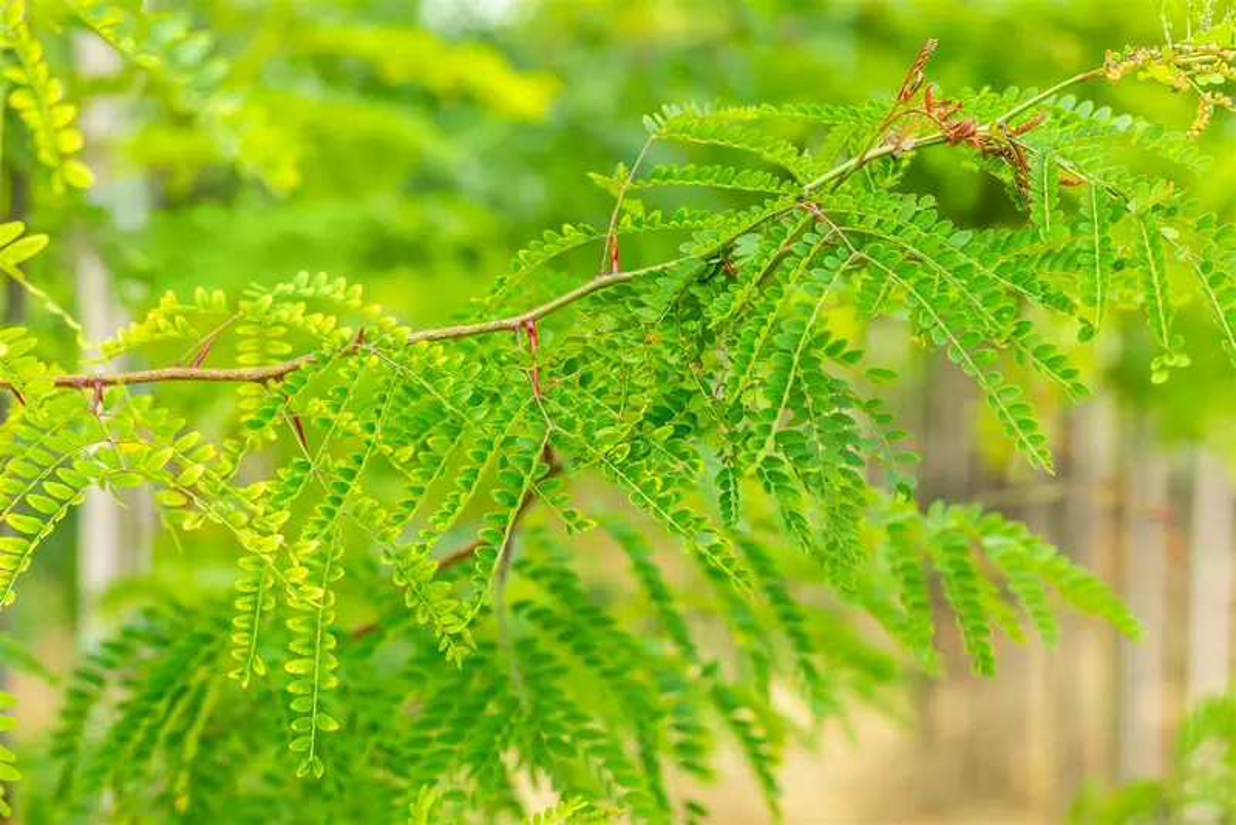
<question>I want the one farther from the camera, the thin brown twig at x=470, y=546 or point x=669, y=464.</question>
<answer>The thin brown twig at x=470, y=546</answer>
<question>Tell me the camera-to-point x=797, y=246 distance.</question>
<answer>69.4 centimeters</answer>
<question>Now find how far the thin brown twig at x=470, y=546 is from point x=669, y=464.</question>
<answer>17.2 centimeters</answer>
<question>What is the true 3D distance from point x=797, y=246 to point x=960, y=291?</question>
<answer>6.3 centimeters</answer>
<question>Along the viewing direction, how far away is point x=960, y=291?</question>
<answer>67.2 centimeters</answer>
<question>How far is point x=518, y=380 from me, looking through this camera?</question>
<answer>71.5 centimeters</answer>
